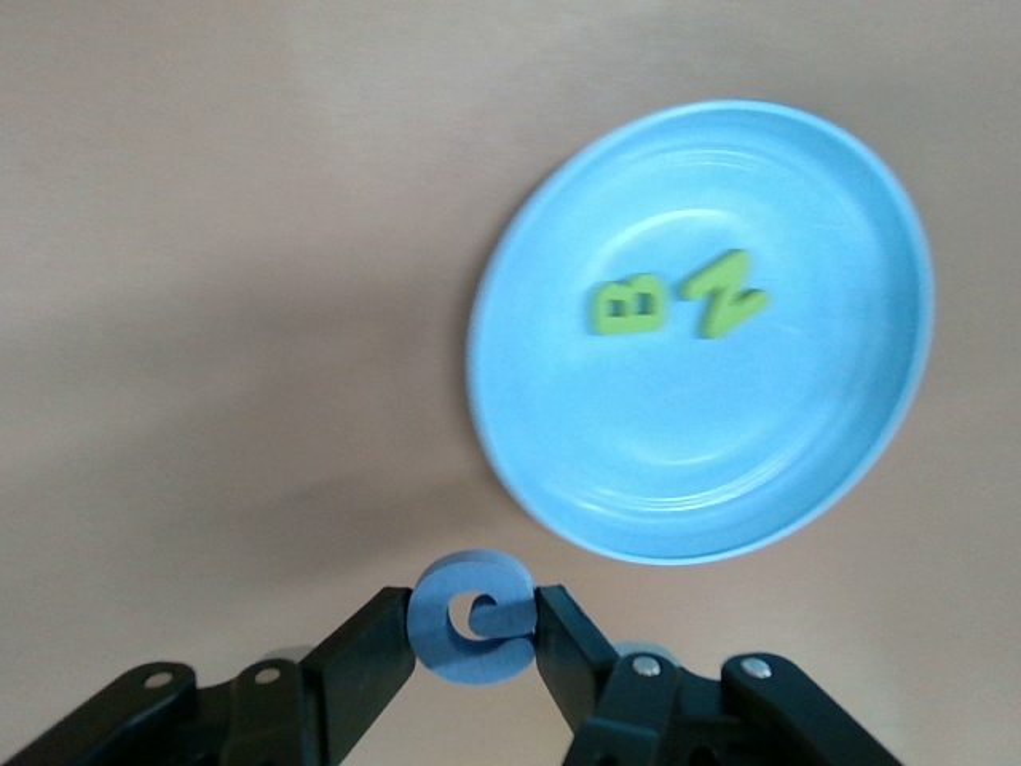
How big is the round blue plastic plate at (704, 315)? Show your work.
Real size ≈ 19.6 cm
Edges: (526, 507), (875, 157)
Size in pixels = √((875 - 526)² + (507 - 157)²) = 494 px
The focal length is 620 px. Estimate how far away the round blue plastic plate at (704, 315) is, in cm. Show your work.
Distance = focal length · real size / size in pixels = 620 · 19.6 / 494 = 24.6 cm
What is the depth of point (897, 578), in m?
0.338
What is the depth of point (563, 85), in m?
0.237
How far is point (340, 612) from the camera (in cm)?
29.5
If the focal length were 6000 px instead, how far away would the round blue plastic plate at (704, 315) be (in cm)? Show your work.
Distance = focal length · real size / size in pixels = 6000 · 19.6 / 494 = 238.1 cm
